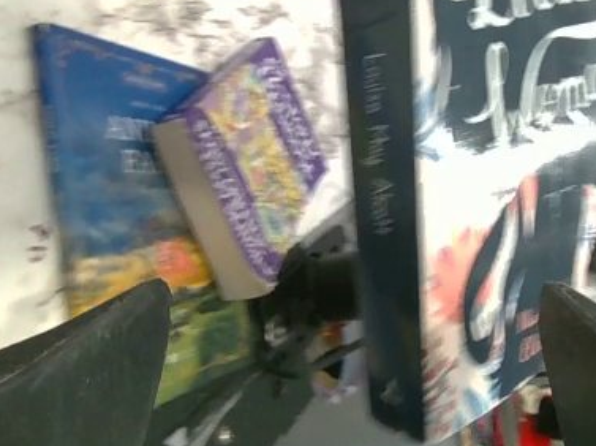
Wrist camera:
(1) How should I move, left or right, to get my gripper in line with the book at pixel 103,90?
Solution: Left
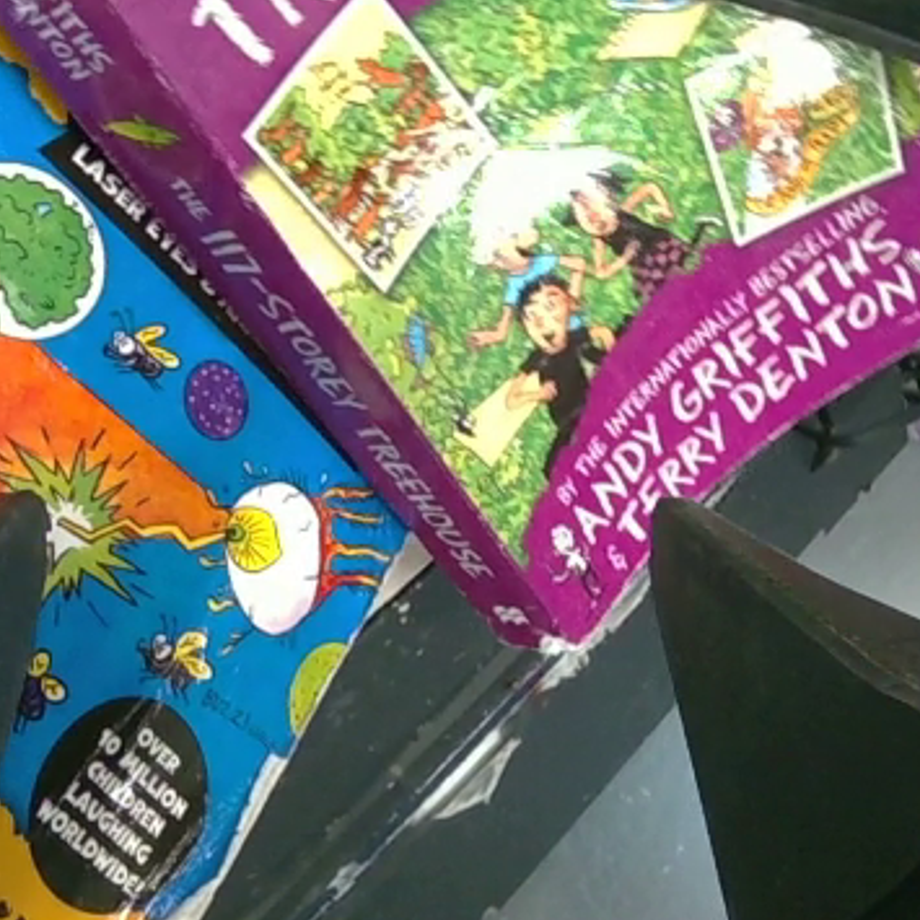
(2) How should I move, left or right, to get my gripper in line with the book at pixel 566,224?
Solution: Right
